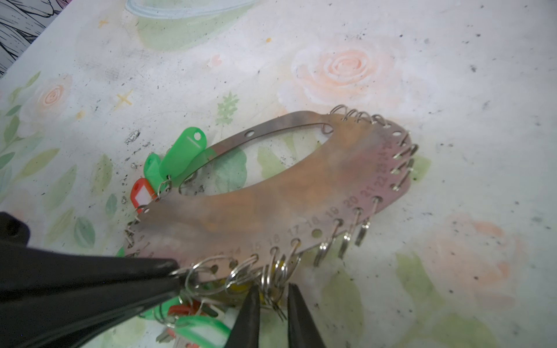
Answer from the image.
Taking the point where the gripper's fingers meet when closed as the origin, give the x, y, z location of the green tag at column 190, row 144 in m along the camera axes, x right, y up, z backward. [-0.067, 0.081, -0.067]
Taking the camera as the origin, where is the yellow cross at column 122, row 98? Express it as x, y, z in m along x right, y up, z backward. [-0.177, 0.095, -0.231]
